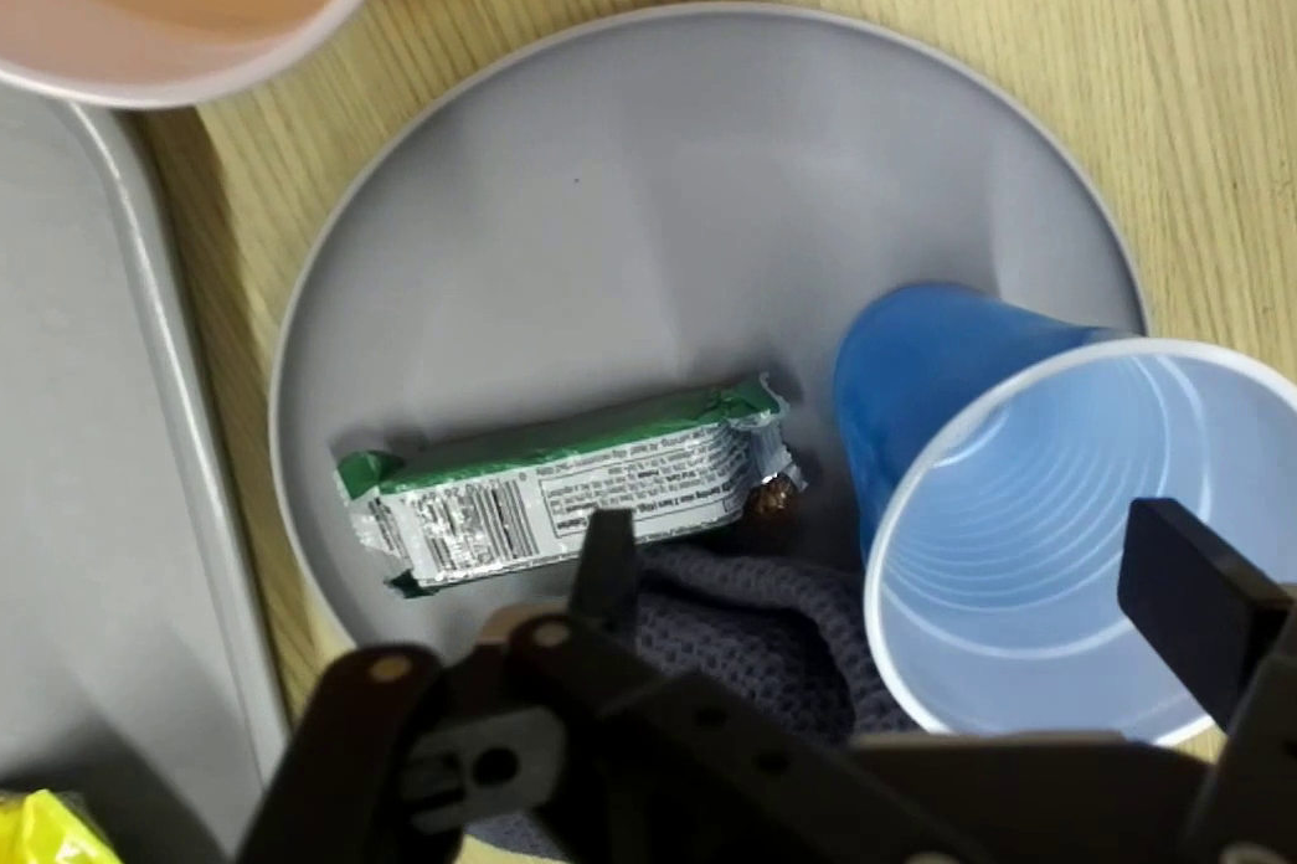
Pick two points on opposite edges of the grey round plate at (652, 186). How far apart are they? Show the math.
Real size ≈ 23.9 cm
Edge pixels: (270, 392), (1105, 213)
Apparent size = √((1105 - 270)² + (392 - 213)²) = 854 px
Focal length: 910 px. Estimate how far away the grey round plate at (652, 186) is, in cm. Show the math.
Depth = focal length × real size / apparent size = 910 × 23.9 / 854 = 25.5 cm
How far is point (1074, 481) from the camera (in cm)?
23.2
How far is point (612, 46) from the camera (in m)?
0.23
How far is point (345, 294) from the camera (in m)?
0.25
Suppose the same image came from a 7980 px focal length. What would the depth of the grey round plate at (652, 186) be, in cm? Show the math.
Depth = focal length × real size / apparent size = 7980 × 23.9 / 854 = 223.3 cm
